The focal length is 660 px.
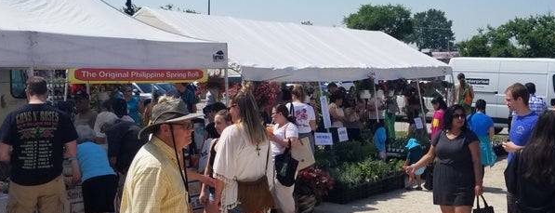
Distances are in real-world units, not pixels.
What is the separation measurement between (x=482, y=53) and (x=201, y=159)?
30.8 meters

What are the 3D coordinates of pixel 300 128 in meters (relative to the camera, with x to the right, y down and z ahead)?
(0.33, 0.32, 9.37)

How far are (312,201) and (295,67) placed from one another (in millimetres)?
3089

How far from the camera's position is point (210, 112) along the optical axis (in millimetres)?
7764

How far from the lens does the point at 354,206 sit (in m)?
9.60

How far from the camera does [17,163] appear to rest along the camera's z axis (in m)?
5.60

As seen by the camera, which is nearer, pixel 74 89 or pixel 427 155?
pixel 427 155

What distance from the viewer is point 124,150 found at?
22.4ft

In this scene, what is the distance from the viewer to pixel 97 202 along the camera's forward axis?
6.40m

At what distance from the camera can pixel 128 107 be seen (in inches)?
501

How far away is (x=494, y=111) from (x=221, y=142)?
16.7 meters

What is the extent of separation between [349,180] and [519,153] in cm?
482

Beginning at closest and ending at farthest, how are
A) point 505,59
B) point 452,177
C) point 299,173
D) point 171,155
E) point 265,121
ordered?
point 171,155
point 452,177
point 299,173
point 265,121
point 505,59

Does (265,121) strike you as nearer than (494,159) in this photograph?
No

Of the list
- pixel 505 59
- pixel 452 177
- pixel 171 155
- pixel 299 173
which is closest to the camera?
pixel 171 155

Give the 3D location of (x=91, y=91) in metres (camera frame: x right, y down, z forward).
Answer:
(-4.21, -0.34, 15.01)

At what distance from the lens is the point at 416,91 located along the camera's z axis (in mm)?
16882

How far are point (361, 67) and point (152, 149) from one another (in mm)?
10159

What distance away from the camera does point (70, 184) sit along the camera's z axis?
6.48 m

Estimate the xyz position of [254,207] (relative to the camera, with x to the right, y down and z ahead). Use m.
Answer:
(-0.19, 0.83, 5.40)

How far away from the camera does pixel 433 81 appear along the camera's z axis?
59.2 feet

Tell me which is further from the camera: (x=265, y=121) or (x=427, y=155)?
(x=265, y=121)

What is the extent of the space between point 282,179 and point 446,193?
1.78m
